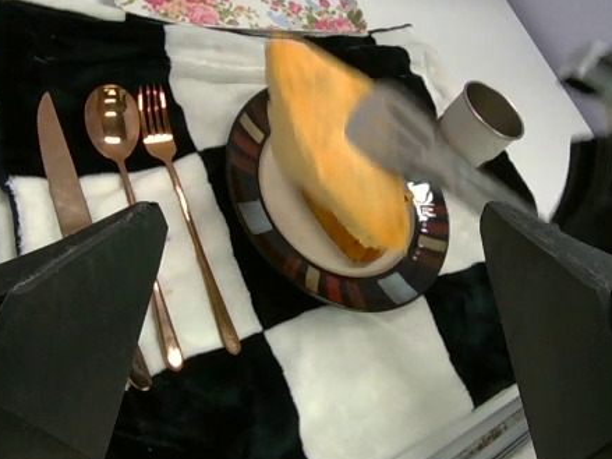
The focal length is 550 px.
Suppose a toy car drives from the cup straight to the photo's left side. Does it have to cross the middle of the photo?
Yes.
Which side of the cup do I nudge, right or left, so it ends up closer to the middle of the image?
Right.
